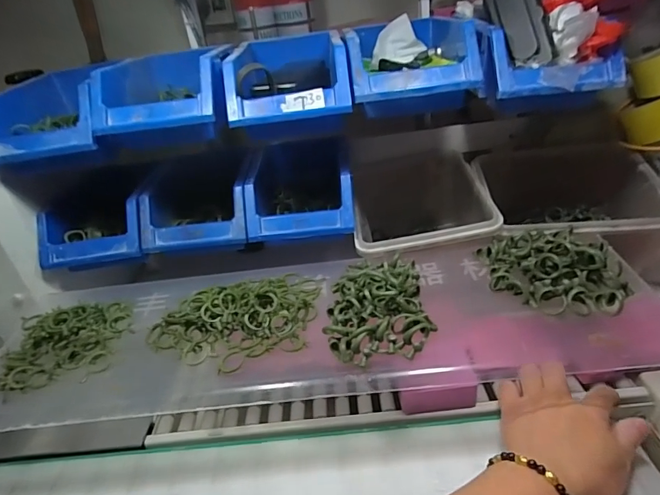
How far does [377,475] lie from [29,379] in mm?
317

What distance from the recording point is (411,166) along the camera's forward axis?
617 mm

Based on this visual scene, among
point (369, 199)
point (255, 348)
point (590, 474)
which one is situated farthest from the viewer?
point (369, 199)

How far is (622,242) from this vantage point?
516 millimetres

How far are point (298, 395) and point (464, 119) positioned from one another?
493 millimetres

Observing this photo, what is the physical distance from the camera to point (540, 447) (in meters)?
0.30

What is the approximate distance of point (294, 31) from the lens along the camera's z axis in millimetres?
682

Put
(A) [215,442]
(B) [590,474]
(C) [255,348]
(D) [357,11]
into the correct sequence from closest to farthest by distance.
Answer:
(B) [590,474] < (C) [255,348] < (A) [215,442] < (D) [357,11]

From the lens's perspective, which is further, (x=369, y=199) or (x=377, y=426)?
(x=369, y=199)

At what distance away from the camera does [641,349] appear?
15.27 inches

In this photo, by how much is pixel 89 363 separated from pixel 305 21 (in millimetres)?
582

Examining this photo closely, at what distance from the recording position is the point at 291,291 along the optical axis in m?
0.42

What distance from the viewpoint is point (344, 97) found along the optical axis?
0.40m

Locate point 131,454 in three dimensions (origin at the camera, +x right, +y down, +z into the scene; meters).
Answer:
(-0.192, 0.199, 0.403)

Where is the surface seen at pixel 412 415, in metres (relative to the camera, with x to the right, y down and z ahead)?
(0.079, 0.162, 0.403)

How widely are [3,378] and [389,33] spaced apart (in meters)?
0.54

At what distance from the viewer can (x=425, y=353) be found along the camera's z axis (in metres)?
0.44

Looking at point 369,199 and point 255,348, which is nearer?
point 255,348

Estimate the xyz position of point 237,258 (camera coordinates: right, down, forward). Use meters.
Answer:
(-0.153, 0.017, 0.689)

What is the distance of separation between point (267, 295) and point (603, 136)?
472 mm

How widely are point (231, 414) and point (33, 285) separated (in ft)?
0.94

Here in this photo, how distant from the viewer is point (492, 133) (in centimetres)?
57.9

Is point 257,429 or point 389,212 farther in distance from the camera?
point 389,212
